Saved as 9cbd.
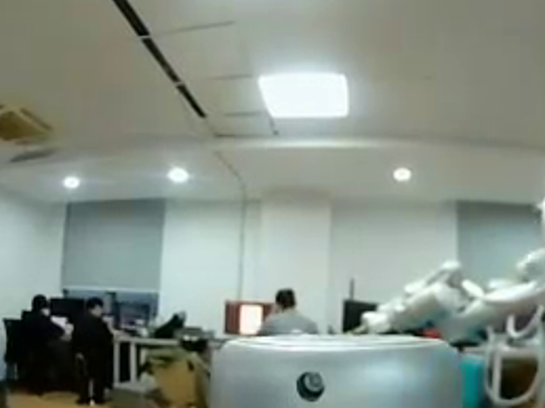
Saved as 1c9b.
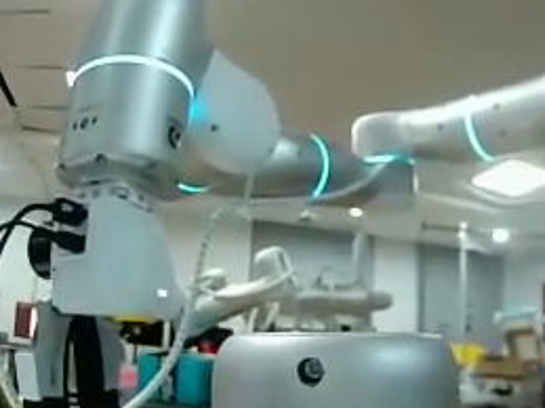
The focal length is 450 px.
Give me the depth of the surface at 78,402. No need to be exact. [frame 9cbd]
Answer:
The surface at 78,402 sits about 4.1 m away.
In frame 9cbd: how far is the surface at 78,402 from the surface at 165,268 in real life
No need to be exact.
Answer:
My estimate is 1.9 m.
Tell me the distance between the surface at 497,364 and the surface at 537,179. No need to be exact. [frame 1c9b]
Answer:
Roughly 1.9 m in a straight line.
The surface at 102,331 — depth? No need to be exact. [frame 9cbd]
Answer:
Approximately 4.6 m.
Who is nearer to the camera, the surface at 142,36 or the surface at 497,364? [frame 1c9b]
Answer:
The surface at 142,36.
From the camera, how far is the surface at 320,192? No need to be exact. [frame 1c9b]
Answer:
I'd say 0.6 m.
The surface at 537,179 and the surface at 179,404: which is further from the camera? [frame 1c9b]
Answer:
The surface at 537,179.
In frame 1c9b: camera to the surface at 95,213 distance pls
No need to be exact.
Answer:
I'd estimate 0.3 m.
